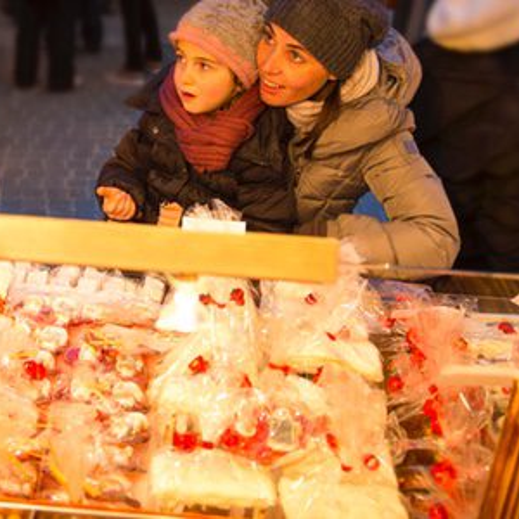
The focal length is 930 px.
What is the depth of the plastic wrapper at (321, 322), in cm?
228.9
